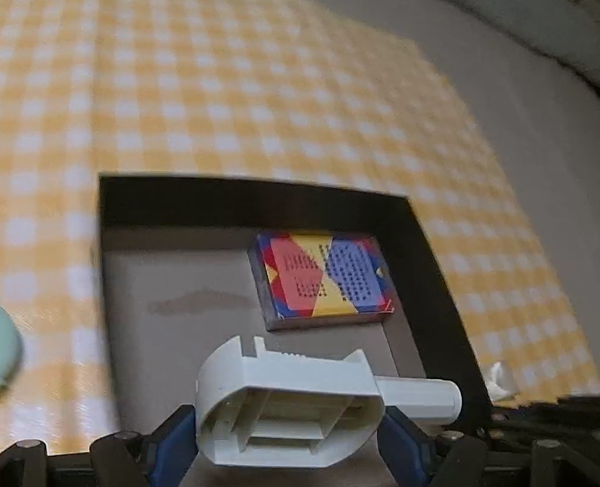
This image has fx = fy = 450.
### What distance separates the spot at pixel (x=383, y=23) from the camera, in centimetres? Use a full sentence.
In this image, the depth of the spot at pixel (x=383, y=23) is roughly 66.0 centimetres.

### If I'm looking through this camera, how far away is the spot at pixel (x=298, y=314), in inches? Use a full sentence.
In camera coordinates, the spot at pixel (x=298, y=314) has a depth of 10.3 inches.

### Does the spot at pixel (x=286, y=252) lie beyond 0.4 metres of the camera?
No

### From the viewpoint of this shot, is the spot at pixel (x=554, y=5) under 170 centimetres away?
Yes

